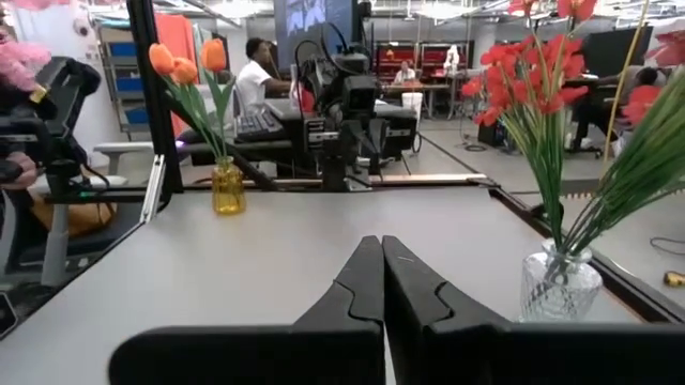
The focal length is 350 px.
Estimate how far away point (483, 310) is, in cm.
6.2
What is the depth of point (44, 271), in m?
1.191
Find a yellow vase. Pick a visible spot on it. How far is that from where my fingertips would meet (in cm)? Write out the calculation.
Where the fingertips would meet: at (382, 254), depth ~ 10.9 cm
Yellow vase: at (227, 185), depth ~ 70.6 cm
Ahead = object depth - fingertip depth = 70.6 - 10.9 = 59.7 cm
Right of the fingertips ~ -26.0 cm
Down from the fingertips ~ -3.9 cm
Distance = sqrt(ahead**2 + right**2 + down**2) = sqrt(59.7**2 + (-26.0)**2 + (-3.9)**2) = 65.2 cm
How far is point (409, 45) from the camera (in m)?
4.847
